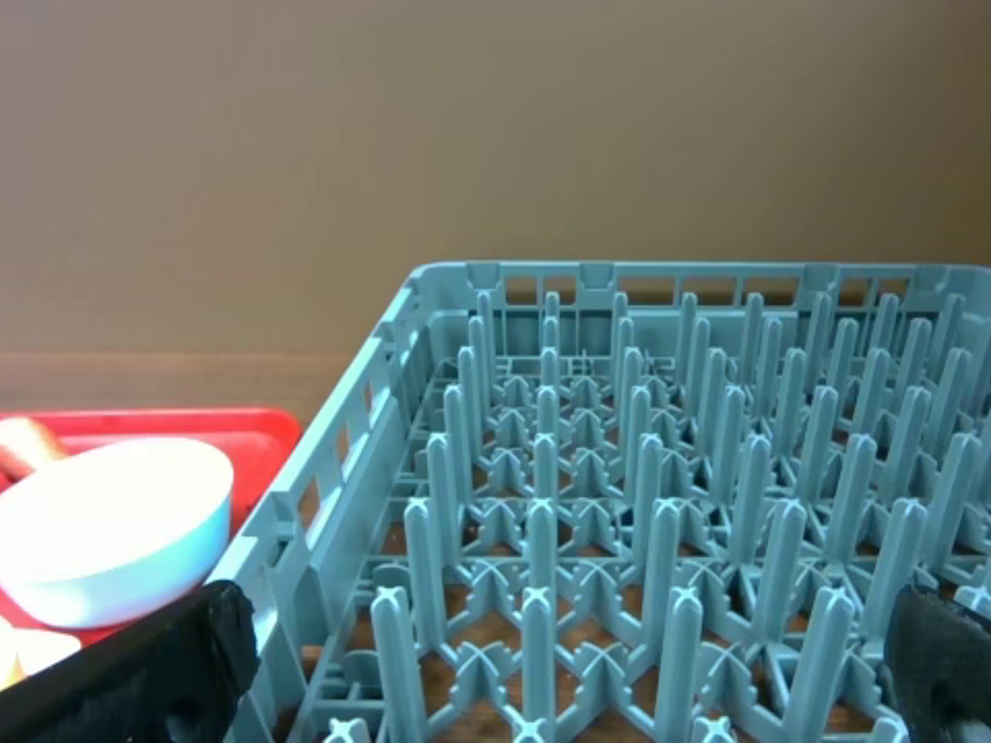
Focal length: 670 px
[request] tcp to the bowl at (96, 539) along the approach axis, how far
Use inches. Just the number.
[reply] 8.0
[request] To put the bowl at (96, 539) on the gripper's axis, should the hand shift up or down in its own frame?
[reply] down
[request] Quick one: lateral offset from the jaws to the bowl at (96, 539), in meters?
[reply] left: 0.247
